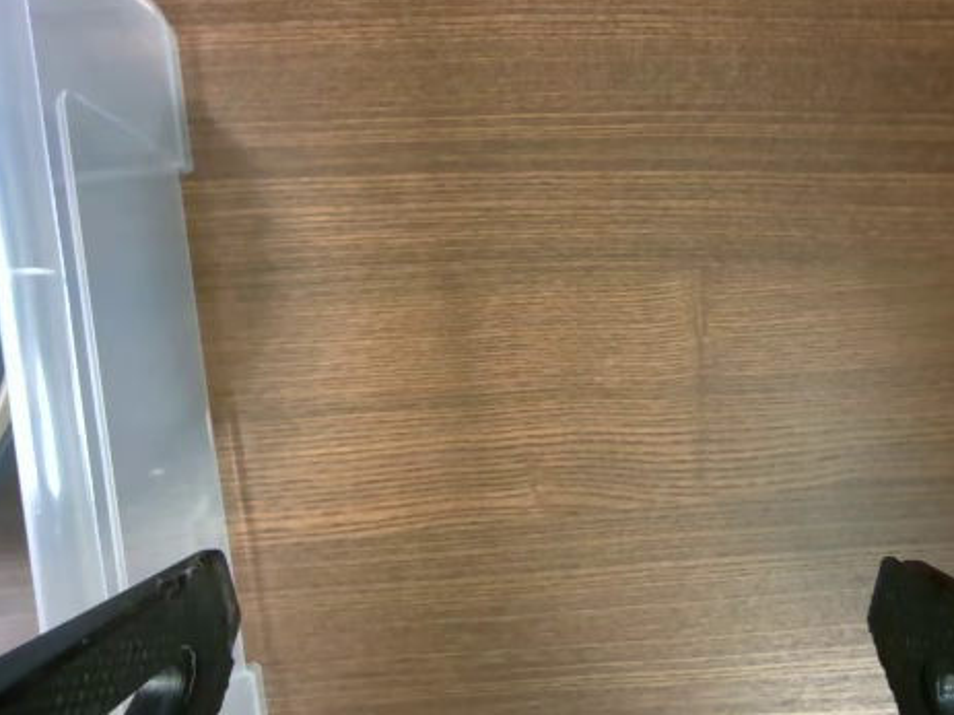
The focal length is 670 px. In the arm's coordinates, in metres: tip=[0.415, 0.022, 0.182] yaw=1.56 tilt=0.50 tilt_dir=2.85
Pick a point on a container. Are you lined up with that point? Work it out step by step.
Container: pixel (66, 36)
Going straight down, the gripper lands at: (506, 445)
Gap right in the picture ≈ -0.115 m
Gap up in the picture ≈ 0.114 m
Picture right, in the arm's axes = (cos(yaw), sin(yaw)) = (cos(1.56), sin(1.56)) = (0.011, 1.000)
Picture up, in the arm's axes = (-sin(yaw), cos(yaw)) = (-1.000, 0.011)
Move = gap right × picture right + gap up × picture up = -0.115 × (0.011, 1.000) + 0.114 × (-1.000, 0.011) = (-0.115, -0.114) m
Target = tip + move = (0.415, 0.022) + (-0.115, -0.114) = (0.300, -0.092) m
Length of the move = √((-0.115)² + (-0.114)²) = 0.162 m
Lined up (within 0.02 m)? 0.162 ≥ 0.02, so no
